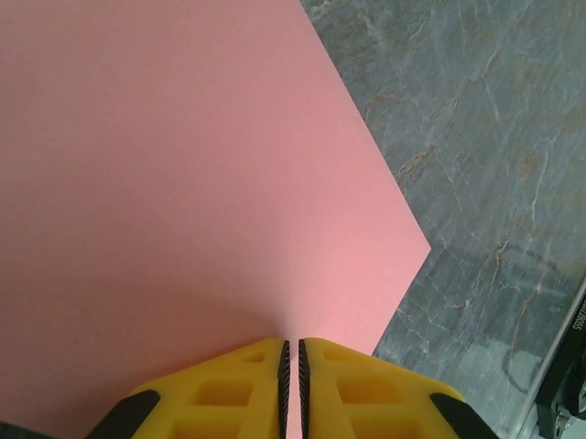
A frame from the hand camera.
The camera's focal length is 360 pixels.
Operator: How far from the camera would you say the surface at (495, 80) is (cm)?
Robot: 15.1
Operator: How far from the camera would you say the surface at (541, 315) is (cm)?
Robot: 24.7
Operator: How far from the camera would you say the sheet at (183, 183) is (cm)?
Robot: 7.1
